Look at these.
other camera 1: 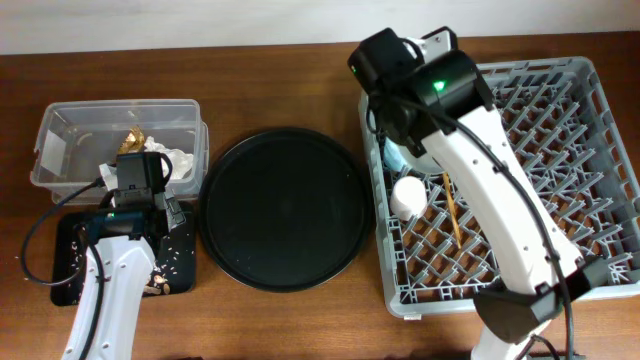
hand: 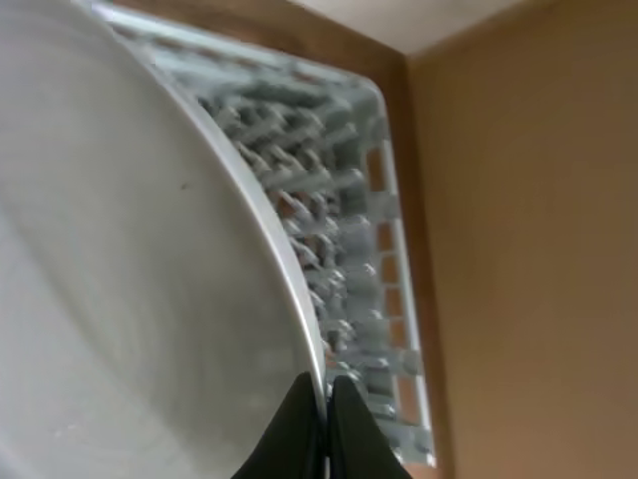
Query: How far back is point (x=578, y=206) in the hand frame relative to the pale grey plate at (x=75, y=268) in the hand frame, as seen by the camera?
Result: 19.5 inches
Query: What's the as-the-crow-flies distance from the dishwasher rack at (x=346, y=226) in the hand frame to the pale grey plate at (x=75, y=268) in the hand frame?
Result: 17.6 inches
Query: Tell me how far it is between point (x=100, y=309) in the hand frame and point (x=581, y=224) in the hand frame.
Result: 25.7 inches
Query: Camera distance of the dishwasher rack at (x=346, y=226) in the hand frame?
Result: 21.6 inches
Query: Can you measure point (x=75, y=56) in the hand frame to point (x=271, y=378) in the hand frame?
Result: 3.4 inches
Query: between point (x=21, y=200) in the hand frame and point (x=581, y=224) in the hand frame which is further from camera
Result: point (x=581, y=224) in the hand frame
